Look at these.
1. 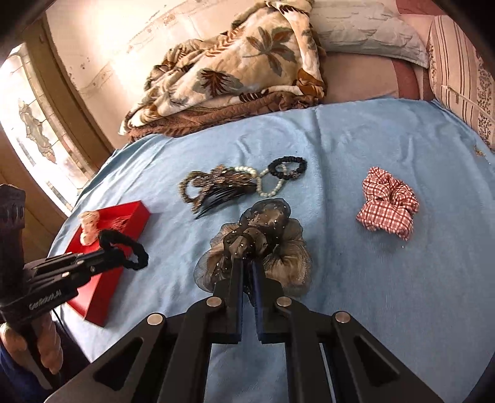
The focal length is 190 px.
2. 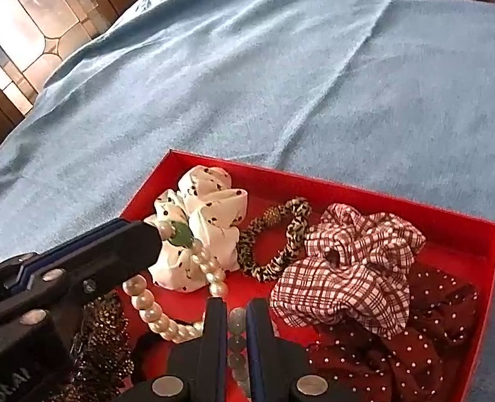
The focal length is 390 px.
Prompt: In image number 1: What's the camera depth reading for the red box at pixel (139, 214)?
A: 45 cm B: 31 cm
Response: B

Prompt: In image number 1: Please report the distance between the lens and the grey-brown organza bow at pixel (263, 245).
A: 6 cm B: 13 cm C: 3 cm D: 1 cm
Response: B

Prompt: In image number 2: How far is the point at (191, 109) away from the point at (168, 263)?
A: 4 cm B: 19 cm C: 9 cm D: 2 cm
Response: B

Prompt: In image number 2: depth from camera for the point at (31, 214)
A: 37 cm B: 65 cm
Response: A

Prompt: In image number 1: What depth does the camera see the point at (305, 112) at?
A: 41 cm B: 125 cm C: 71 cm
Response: A

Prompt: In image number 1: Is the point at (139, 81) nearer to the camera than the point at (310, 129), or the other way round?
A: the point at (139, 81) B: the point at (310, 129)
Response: B

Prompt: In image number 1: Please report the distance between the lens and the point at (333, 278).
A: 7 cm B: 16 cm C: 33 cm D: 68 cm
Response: B

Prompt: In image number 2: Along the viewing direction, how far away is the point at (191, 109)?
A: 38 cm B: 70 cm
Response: A

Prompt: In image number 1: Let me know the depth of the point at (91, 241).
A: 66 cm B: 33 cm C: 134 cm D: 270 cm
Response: B

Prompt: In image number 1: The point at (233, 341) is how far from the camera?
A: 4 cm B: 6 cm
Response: B

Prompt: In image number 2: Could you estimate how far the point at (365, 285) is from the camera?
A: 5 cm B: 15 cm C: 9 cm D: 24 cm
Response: B

